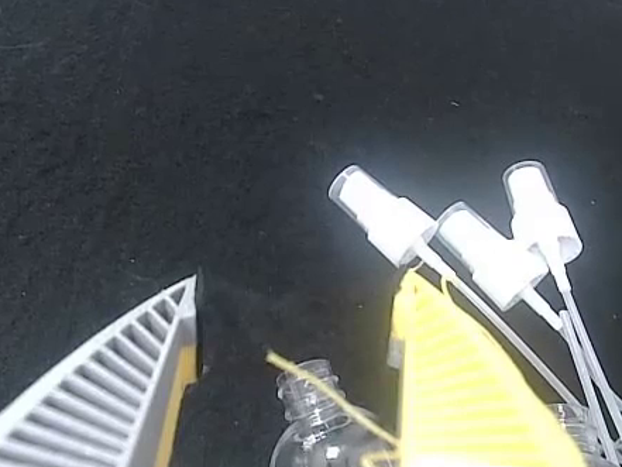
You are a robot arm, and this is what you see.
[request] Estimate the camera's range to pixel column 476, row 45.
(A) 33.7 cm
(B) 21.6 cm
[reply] A
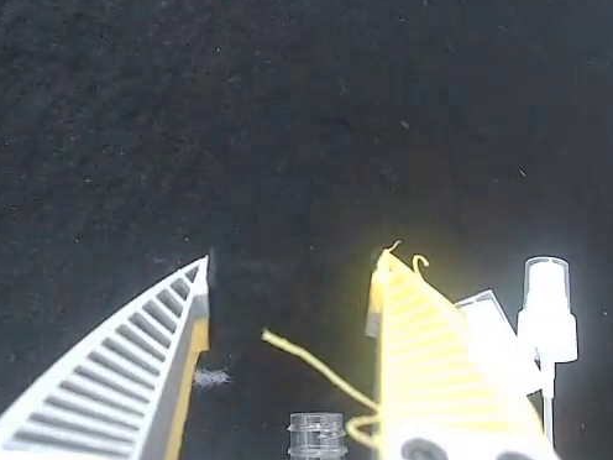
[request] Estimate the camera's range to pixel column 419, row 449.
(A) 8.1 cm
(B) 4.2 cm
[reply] A
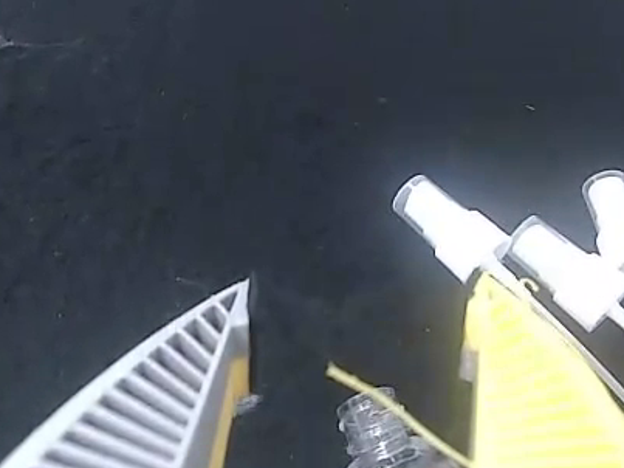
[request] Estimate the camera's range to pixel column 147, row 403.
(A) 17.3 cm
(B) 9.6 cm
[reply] B
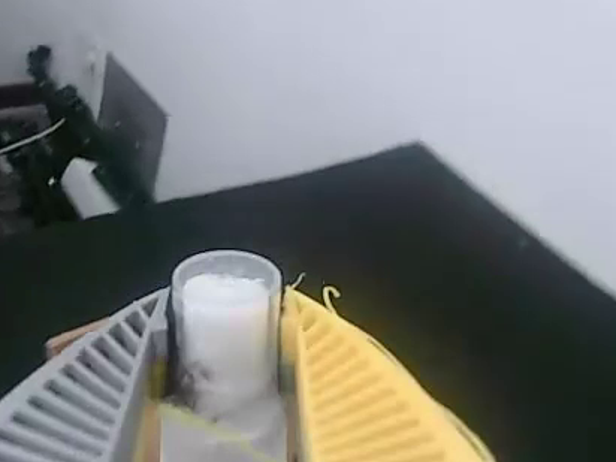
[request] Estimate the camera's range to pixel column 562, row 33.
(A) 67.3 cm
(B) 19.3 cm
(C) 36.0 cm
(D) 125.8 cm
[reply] A
